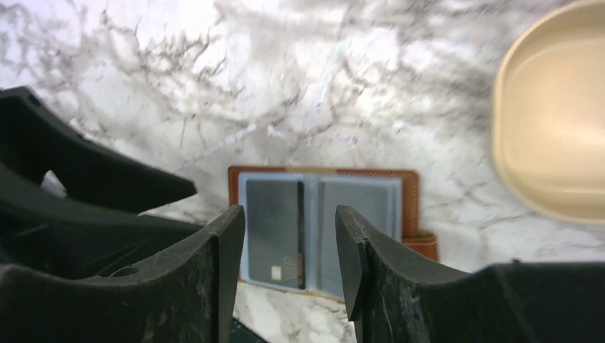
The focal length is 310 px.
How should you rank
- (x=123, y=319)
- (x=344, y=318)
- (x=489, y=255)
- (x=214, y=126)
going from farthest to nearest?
(x=214, y=126)
(x=344, y=318)
(x=489, y=255)
(x=123, y=319)

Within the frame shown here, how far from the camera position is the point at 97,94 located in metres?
0.339

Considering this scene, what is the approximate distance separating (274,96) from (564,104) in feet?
0.624

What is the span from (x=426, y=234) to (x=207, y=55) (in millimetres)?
234

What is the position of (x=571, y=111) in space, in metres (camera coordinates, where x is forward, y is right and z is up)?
(0.173, 0.151, 0.035)

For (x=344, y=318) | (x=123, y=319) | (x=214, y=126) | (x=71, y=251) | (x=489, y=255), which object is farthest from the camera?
(x=214, y=126)

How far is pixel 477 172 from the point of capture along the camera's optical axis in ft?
0.645

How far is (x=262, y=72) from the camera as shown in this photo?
0.831ft

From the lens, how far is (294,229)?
24.0cm

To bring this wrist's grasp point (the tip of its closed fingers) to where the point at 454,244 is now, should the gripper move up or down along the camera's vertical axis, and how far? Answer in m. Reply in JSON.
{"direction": "down", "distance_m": 0.029}

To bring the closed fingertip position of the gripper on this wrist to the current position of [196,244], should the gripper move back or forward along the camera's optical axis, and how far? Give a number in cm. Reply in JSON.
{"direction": "back", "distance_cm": 5.4}

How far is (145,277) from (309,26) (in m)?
0.218

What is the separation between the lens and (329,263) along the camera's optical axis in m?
0.234

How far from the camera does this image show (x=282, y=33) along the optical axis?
24.3 cm

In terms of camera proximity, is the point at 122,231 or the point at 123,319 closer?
the point at 123,319

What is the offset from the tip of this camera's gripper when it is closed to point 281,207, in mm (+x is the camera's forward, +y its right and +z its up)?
(94, -12, -8)

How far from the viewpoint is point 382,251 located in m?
0.088

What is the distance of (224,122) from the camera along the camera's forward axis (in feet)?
0.896

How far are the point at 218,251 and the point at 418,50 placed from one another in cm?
18.1

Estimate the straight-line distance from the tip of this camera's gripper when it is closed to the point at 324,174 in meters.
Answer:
0.093

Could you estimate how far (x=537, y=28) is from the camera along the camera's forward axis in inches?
6.02

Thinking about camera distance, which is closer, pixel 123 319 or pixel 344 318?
pixel 123 319

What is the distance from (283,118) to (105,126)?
0.727 ft

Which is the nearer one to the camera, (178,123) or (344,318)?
(344,318)

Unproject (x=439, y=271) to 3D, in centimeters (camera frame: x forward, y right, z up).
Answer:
(6.9, 3.0, -2.2)

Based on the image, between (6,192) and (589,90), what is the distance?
0.288m

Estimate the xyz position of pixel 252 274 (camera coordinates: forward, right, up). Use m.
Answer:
(0.259, -0.044, -0.085)
